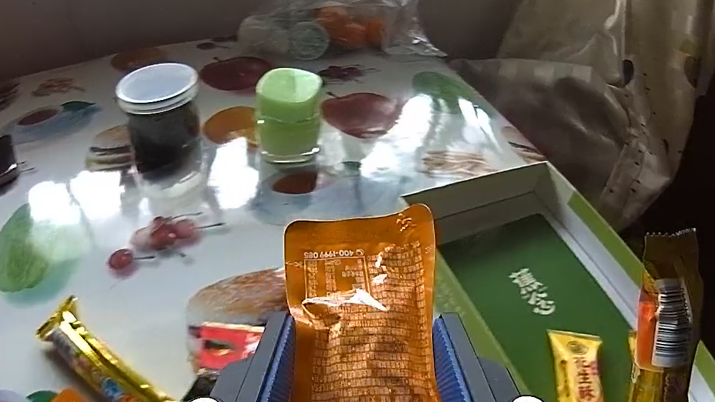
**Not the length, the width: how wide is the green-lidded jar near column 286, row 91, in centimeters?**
5.0 cm

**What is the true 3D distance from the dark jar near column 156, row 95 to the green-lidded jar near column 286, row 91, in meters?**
0.104 m

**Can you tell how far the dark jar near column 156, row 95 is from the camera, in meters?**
0.307 m

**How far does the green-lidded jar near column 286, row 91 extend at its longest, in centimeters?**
7.8 cm

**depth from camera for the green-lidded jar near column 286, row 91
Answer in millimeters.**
321 mm

